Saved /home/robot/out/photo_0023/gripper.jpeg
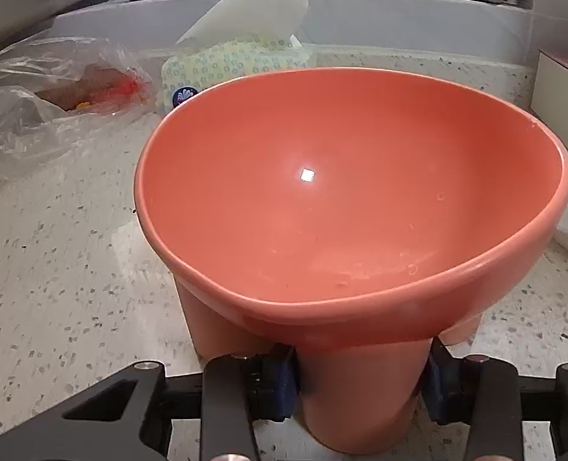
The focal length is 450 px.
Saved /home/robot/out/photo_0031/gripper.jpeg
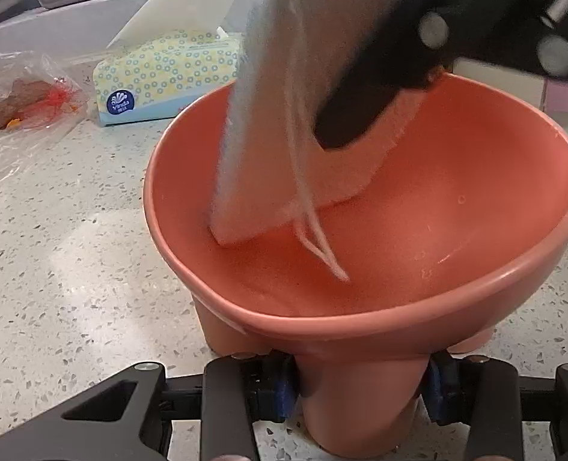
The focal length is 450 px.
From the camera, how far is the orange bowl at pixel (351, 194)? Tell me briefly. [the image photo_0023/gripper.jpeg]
Roughly 18.3 cm.
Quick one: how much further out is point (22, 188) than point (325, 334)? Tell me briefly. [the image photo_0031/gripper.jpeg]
It's 21.1 cm deeper.
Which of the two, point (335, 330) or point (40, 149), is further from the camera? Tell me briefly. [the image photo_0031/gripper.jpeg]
That would be point (40, 149).
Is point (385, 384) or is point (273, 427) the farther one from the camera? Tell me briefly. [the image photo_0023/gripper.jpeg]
It's point (273, 427).
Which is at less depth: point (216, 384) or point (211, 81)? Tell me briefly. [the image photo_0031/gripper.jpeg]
Point (216, 384) is closer to the camera.
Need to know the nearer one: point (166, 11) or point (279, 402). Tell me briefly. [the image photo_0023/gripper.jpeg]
Should be point (279, 402).
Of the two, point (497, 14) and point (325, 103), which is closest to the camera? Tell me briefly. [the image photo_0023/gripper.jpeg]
Point (325, 103).
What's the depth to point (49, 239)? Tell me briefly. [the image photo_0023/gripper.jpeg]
I'd estimate 23.9 cm.
